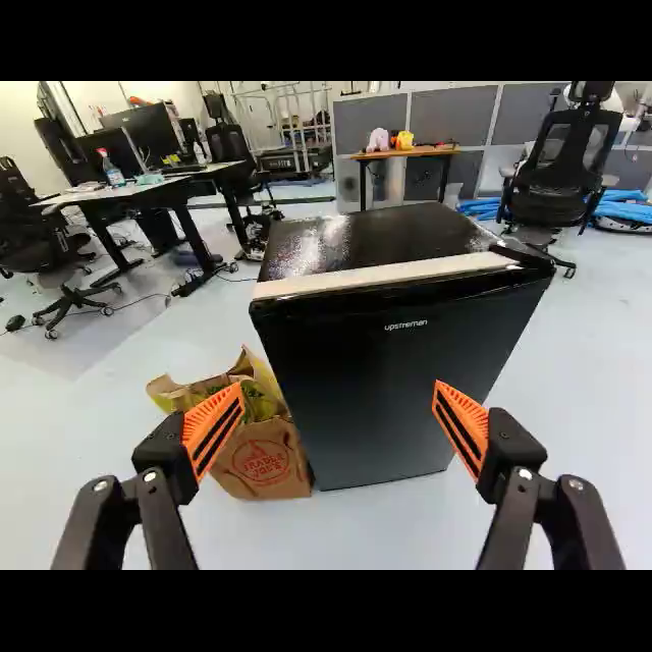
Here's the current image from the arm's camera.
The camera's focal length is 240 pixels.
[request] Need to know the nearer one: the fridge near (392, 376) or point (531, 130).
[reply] The fridge near (392, 376)
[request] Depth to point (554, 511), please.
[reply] Around 0.10 m
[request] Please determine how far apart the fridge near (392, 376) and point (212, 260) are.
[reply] Around 2.21 m
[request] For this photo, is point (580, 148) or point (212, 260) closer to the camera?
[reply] Point (580, 148)
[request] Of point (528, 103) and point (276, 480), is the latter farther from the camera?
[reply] Nope
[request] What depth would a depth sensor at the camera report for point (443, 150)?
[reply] Around 2.25 m
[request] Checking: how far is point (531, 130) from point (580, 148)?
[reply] Around 1.57 m
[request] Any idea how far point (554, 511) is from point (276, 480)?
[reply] Around 0.87 m
